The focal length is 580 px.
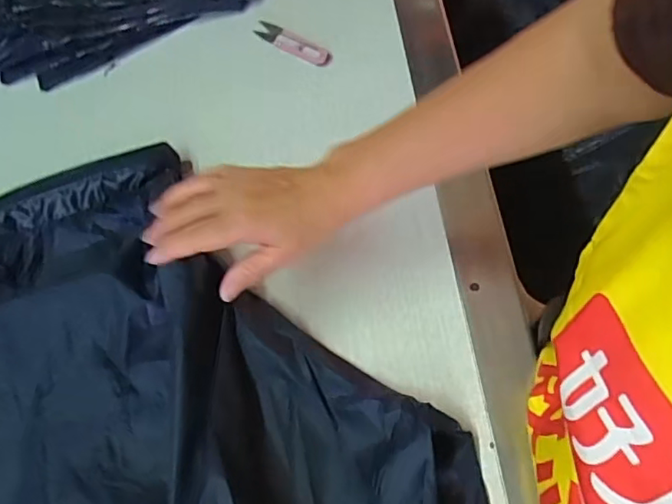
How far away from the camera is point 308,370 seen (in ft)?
1.504

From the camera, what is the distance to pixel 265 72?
63.2 centimetres

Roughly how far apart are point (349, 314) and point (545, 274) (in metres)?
0.746

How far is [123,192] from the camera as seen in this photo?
548mm

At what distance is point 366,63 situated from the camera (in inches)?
23.86

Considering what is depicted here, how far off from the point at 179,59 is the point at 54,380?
0.354m

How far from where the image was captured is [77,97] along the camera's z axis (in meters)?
0.664

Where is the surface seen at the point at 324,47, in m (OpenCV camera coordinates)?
(-0.011, -0.218, 0.628)

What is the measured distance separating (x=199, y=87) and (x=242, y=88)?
4.7 cm

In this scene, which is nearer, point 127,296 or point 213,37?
point 127,296

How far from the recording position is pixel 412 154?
0.407 m

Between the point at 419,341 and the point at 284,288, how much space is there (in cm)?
12.4

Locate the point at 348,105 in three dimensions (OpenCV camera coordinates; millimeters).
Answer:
(14, -150, 599)

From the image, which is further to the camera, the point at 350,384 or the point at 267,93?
the point at 267,93

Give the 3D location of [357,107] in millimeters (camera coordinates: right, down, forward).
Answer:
(23, -147, 596)

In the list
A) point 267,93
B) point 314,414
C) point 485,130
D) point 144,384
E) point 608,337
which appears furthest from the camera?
point 267,93

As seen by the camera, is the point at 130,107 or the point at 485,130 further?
the point at 130,107

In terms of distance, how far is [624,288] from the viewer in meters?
0.216

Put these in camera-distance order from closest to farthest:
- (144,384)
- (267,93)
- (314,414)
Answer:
(314,414) < (144,384) < (267,93)

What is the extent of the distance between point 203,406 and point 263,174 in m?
0.173

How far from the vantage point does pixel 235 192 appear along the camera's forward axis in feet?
1.381

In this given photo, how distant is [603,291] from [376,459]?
0.822 feet

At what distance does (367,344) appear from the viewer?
0.482 metres
